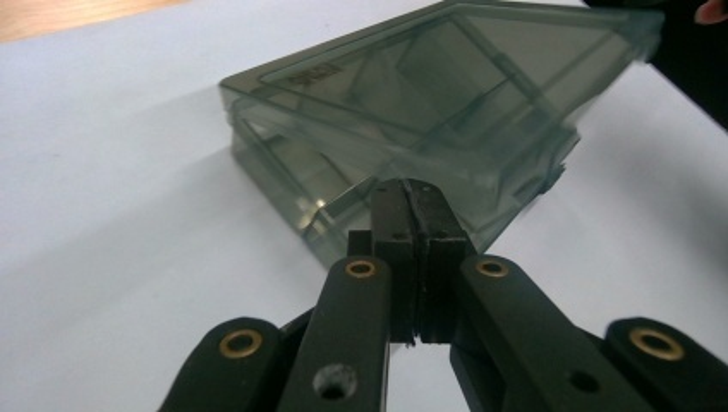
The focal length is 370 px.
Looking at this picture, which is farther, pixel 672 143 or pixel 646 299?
pixel 672 143

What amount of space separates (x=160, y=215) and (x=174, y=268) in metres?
0.028

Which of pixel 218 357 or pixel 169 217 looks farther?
pixel 169 217

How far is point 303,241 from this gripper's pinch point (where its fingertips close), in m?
0.097

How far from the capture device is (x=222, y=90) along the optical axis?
0.712 ft

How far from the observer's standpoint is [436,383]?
189 millimetres

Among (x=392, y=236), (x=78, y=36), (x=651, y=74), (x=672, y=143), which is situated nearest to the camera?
(x=392, y=236)

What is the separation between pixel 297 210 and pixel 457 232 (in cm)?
11.9

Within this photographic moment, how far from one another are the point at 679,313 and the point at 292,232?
292mm

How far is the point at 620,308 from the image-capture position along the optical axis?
0.847ft

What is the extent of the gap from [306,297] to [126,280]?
8.0cm

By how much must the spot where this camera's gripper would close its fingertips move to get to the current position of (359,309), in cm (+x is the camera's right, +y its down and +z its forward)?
(-1.1, 1.6, -4.8)

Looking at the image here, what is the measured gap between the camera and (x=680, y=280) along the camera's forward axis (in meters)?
0.294

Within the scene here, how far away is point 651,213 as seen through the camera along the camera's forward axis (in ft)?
1.048

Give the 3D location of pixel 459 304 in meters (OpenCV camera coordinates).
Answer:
(0.020, 0.020, 0.076)

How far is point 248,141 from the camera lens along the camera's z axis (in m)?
0.189

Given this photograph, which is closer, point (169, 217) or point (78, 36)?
point (169, 217)

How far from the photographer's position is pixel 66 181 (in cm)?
17.0

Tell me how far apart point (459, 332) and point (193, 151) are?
173 mm

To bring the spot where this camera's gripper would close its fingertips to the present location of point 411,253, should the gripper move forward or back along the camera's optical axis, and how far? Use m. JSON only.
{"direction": "back", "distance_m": 0.032}

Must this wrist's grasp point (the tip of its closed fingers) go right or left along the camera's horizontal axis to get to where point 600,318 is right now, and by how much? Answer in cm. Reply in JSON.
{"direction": "right", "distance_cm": 14.8}

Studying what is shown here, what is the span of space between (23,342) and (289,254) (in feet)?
0.354

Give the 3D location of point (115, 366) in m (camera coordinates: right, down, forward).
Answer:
(-0.099, 0.064, 0.148)

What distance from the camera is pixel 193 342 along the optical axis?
0.161 metres

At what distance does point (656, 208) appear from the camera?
32.5cm

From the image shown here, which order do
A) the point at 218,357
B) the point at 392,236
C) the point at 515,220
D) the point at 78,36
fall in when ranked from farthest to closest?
the point at 515,220 > the point at 78,36 > the point at 392,236 > the point at 218,357

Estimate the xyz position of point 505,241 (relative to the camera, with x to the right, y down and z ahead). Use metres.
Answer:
(0.094, 0.023, 0.246)
